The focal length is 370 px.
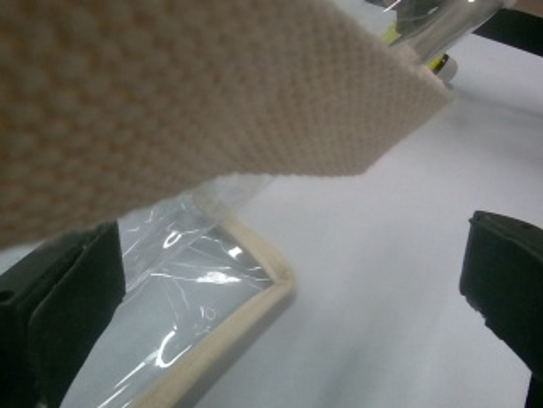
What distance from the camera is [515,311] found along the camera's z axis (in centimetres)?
8.3

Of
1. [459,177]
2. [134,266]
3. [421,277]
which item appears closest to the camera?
[134,266]

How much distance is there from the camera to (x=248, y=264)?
172 millimetres

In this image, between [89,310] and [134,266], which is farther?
[134,266]

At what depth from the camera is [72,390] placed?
0.121 metres

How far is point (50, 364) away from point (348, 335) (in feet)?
0.422

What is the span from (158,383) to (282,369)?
4.9 centimetres

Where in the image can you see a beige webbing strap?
(150,94)

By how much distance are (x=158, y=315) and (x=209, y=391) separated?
36 mm

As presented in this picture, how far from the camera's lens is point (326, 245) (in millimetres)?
196

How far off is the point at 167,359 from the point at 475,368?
0.131 meters

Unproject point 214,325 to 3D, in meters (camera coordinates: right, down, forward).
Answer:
(-0.023, 0.049, 0.148)

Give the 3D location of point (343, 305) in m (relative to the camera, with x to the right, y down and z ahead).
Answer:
(0.033, 0.047, 0.172)

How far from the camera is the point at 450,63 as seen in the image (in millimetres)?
366

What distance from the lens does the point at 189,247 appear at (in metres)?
0.170

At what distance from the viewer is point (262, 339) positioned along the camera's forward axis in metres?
0.152

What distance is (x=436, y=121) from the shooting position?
1.052ft

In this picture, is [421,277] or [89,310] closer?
[89,310]
